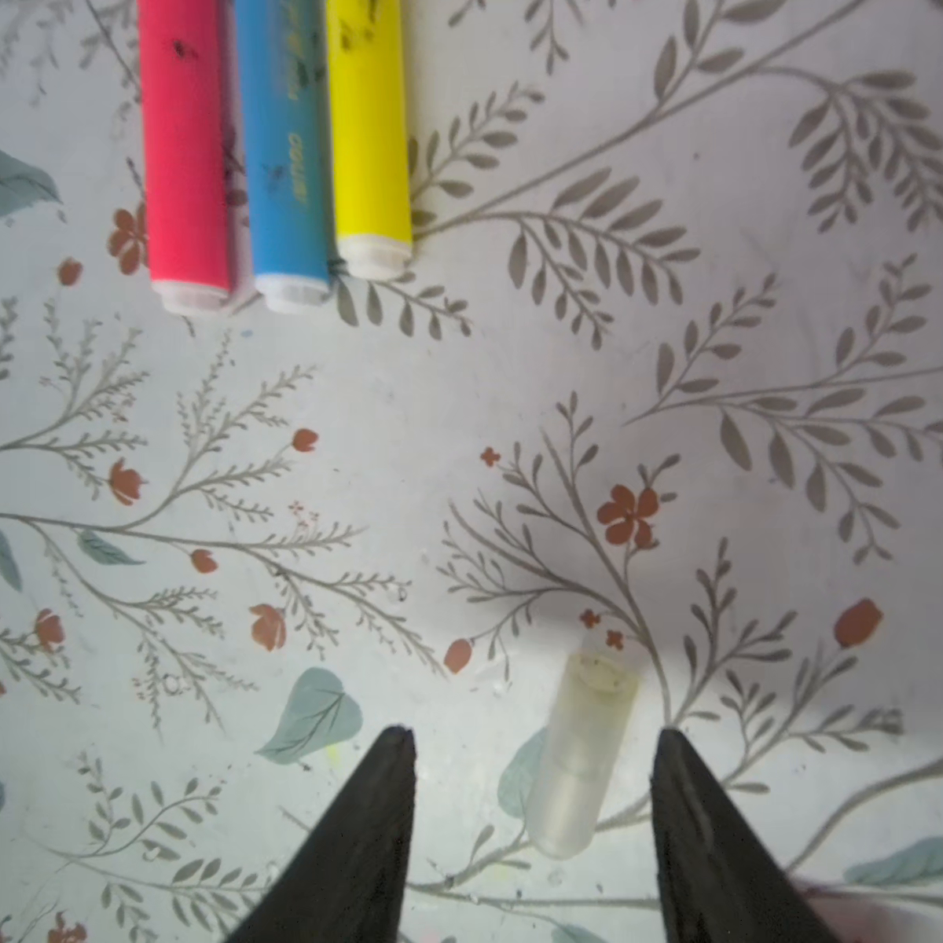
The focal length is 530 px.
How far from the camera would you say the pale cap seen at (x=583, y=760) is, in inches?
4.5

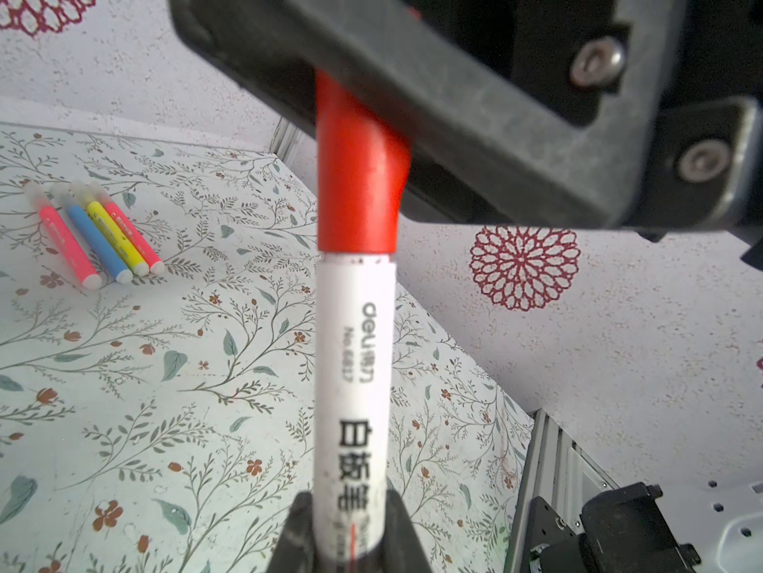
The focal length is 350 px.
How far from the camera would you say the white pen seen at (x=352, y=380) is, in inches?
2.5

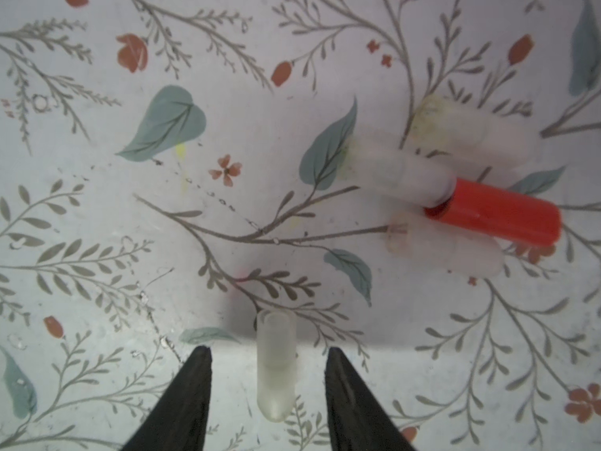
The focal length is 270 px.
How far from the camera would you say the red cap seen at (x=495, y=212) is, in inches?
3.5

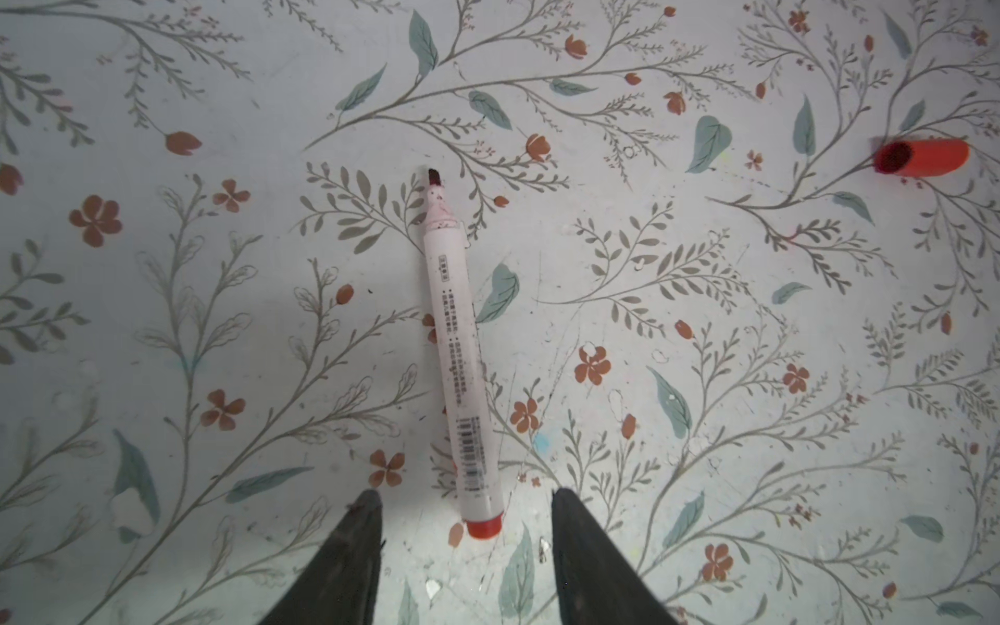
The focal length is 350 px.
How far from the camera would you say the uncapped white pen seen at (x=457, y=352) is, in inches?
5.1

